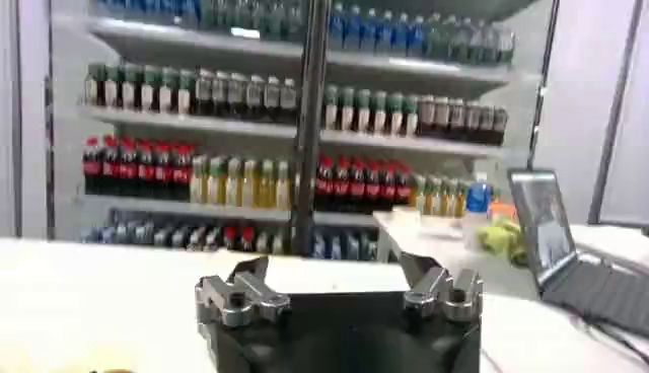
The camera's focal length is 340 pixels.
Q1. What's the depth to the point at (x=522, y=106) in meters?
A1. ~1.53 meters

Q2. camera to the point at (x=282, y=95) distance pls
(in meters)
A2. ~1.39 meters

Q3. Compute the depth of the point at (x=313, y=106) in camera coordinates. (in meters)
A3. ~1.31 meters

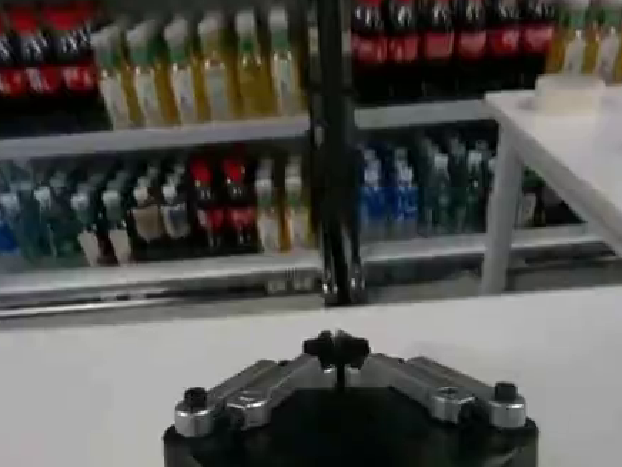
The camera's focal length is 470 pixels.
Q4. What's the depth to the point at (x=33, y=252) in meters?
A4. ~1.16 meters

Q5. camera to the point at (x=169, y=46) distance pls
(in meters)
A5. ~1.00 meters

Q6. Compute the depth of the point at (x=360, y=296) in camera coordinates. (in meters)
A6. ~1.12 meters

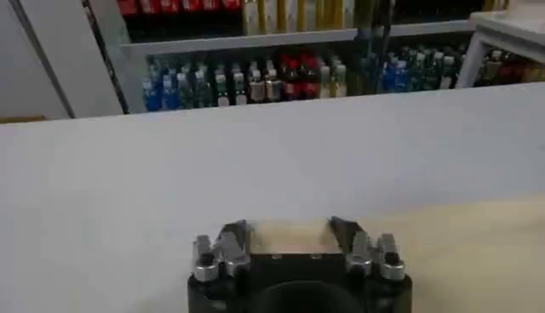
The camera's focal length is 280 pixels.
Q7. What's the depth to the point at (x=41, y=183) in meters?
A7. ~0.29 meters

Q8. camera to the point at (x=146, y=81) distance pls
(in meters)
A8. ~1.16 meters

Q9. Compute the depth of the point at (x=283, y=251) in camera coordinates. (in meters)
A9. ~0.22 meters

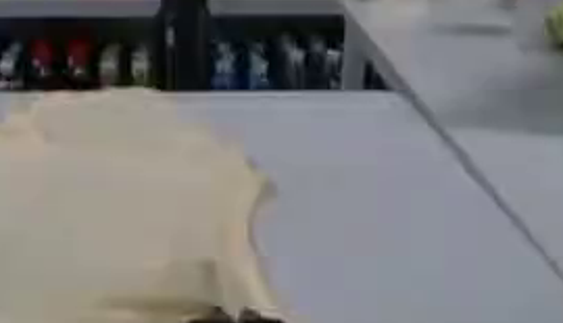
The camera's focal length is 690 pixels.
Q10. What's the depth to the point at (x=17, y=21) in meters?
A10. ~1.63 meters

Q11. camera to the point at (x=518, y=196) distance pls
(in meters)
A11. ~0.59 meters

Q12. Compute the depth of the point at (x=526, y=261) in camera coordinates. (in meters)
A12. ~0.50 meters

